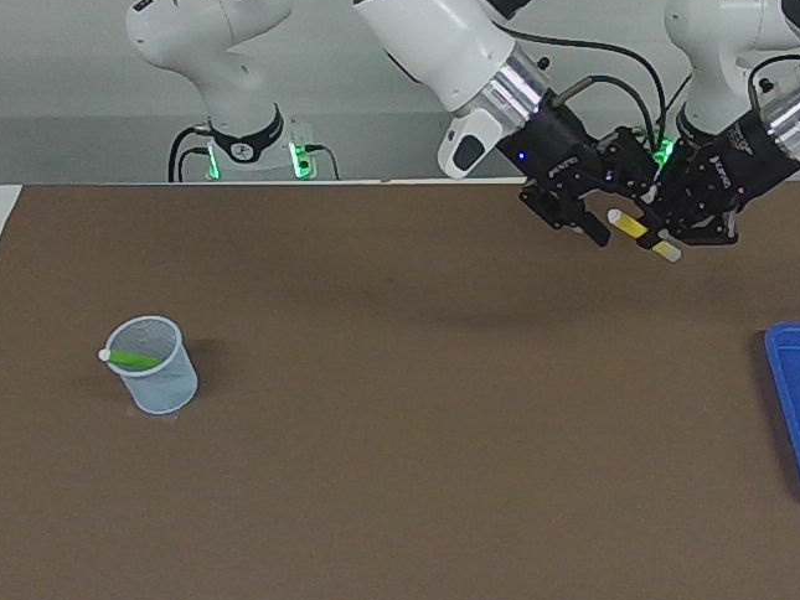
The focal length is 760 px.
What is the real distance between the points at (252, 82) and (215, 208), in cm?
21.1
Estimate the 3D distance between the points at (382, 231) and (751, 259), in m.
0.563
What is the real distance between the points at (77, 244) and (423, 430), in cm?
61.9
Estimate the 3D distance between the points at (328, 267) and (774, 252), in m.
0.678
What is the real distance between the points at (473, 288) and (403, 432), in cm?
25.2
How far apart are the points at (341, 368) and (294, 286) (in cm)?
16.3
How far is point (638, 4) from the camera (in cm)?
169.2
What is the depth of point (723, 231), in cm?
74.1
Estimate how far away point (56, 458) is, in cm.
95.0
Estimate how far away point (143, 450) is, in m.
0.957
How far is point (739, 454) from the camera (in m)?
0.968
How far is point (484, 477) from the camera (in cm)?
94.4
